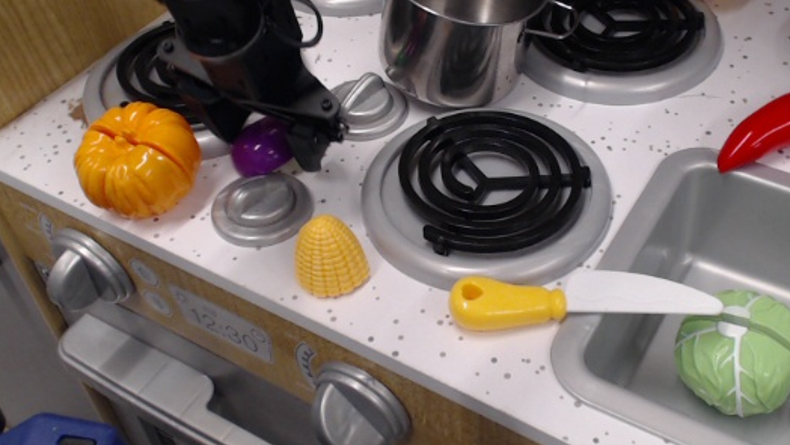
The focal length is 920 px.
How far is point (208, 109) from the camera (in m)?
0.486
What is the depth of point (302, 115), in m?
0.460
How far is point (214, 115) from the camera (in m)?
0.493
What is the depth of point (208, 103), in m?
0.480
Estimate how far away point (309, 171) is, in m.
0.501
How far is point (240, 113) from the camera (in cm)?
51.8
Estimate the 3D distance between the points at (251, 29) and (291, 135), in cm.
6.5
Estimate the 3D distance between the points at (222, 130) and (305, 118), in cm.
7.2
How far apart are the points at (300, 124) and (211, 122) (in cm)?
6.5
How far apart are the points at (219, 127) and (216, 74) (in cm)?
6.4
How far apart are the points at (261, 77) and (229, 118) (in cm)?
7.3
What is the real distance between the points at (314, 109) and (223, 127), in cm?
8.4
